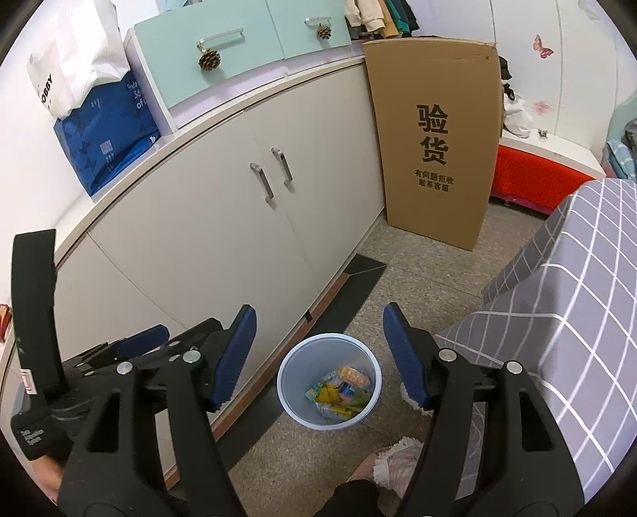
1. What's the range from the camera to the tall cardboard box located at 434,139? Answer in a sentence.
Along the camera's viewing axis, the tall cardboard box located at 434,139 is 27.7 inches out.
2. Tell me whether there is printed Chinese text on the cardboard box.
Yes, the cardboard box has Chinese characters printed on it.
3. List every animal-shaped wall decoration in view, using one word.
Butterflies
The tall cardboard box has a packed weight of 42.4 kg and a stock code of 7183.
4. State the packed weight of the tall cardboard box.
42.4 kg
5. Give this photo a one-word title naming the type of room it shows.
Bedroom
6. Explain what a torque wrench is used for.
A torque wrench is used to tighten a bolt or nut to a specific torque.
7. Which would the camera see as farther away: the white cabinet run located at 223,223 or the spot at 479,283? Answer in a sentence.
Of the pair the white cabinet run located at 223,223 and the spot at 479,283, the one farther out is the spot at 479,283.
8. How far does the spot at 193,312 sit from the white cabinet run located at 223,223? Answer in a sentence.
A straight line from the white cabinet run located at 223,223 to the spot at 193,312 would be 8.2 inches long.
